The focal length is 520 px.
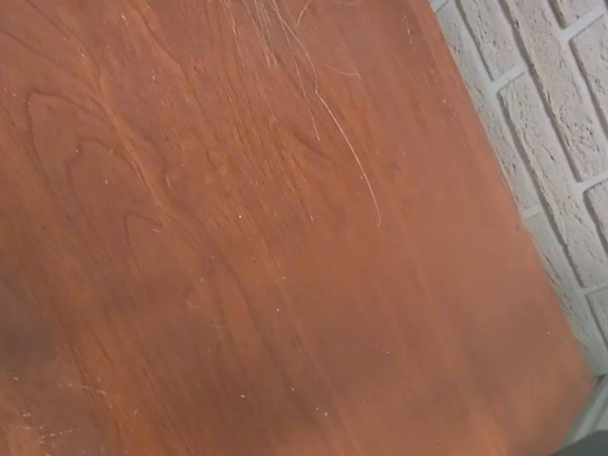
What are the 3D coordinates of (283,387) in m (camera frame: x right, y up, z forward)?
(-0.013, -0.098, 0.329)

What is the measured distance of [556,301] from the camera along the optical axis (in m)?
0.60

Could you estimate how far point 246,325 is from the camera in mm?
333

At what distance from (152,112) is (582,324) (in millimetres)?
564

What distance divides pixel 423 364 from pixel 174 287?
0.22 m

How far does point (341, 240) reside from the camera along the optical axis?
1.371 feet

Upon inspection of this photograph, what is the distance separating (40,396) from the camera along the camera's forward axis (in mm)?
252

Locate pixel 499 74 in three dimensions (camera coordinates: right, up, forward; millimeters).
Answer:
(235, 166, 648)

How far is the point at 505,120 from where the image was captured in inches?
25.77

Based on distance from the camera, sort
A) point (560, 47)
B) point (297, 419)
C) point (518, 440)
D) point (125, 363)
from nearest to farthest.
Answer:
point (125, 363)
point (297, 419)
point (518, 440)
point (560, 47)

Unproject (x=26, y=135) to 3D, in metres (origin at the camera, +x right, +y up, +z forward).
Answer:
(-0.146, 0.042, 0.304)

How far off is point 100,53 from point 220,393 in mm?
206

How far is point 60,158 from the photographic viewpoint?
0.31 metres

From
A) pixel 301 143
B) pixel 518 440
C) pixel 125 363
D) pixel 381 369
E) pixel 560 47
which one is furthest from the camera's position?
pixel 560 47

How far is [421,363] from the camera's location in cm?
42.0

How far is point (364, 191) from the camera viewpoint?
45.8cm

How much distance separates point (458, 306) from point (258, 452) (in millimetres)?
257

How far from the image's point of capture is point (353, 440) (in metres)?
0.35

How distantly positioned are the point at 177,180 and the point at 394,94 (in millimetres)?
273

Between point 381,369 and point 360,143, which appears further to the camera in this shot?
point 360,143

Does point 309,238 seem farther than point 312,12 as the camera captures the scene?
No

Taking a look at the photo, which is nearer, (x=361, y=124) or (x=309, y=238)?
(x=309, y=238)

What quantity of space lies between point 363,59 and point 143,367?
0.36m
